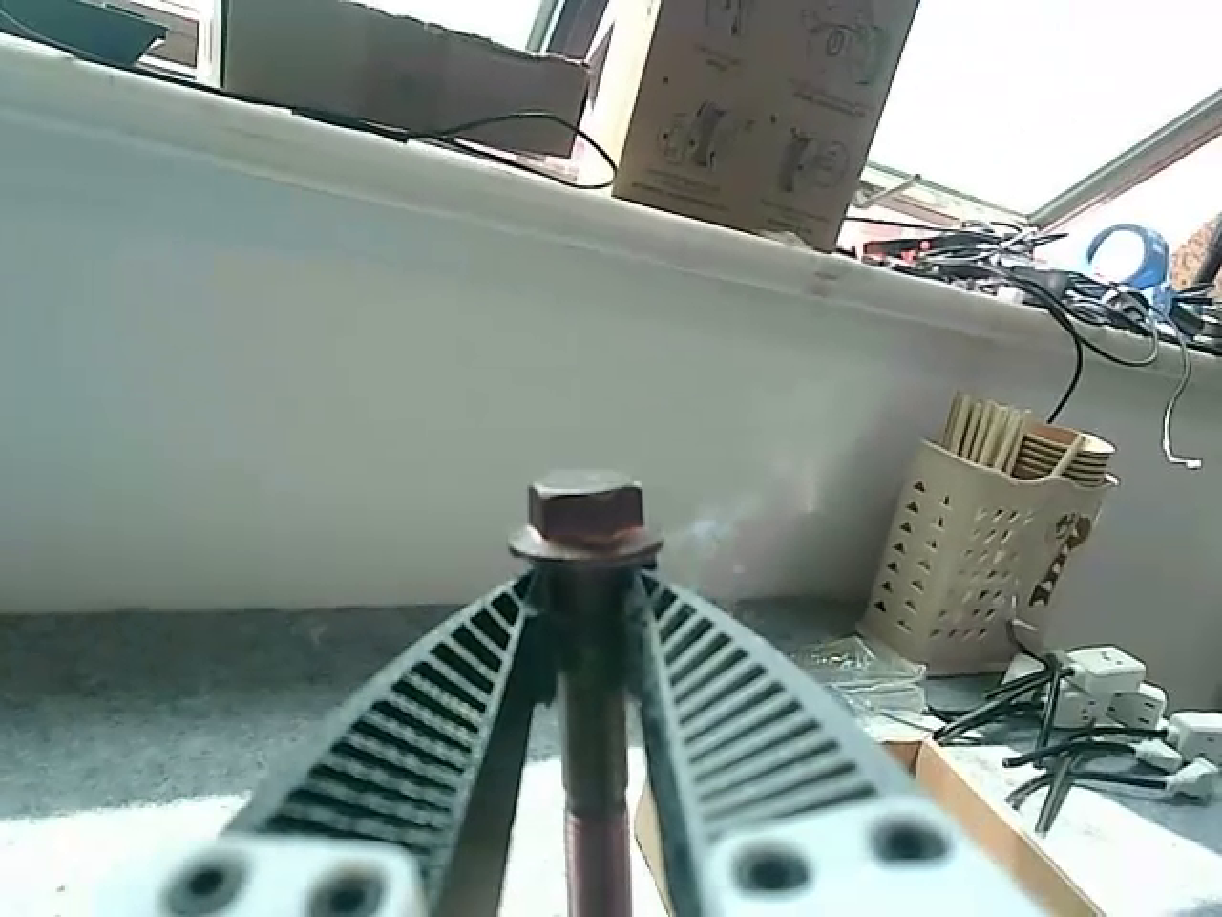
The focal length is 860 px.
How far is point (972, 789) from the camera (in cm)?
40.1
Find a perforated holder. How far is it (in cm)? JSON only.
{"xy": [982, 539], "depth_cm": 59.1}
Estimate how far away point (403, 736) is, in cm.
9.5
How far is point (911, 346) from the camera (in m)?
0.655
